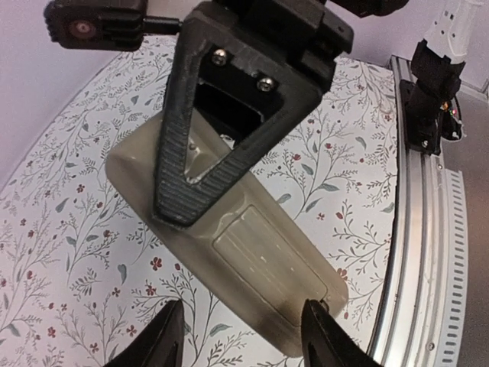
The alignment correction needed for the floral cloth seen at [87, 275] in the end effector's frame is 21.5 centimetres to the left and 16.0 centimetres down.
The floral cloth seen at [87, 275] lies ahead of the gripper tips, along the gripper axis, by 15.4 centimetres.
